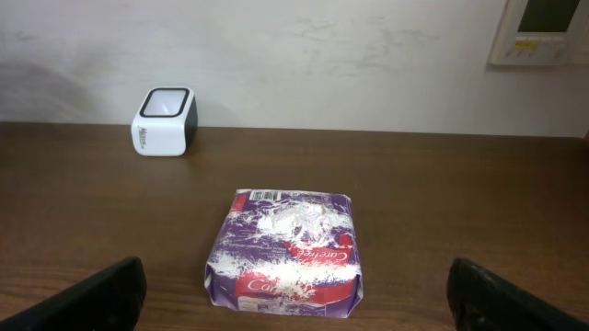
Q: Measure the straight-line distance from the surface at (571, 17) to the surface at (317, 293). Answer in centimeters.
A: 61.9
Q: Depth to the surface at (470, 282), please. Answer in centimeters.
A: 8.1
Q: How much distance separates the camera from the surface at (493, 87)? Answer in centimeters.
A: 57.0
Q: I wonder if the surface at (294, 160) is further away from the camera than the surface at (499, 113).
A: No
Q: depth of the surface at (571, 17)
Answer in centimeters.
A: 49.4
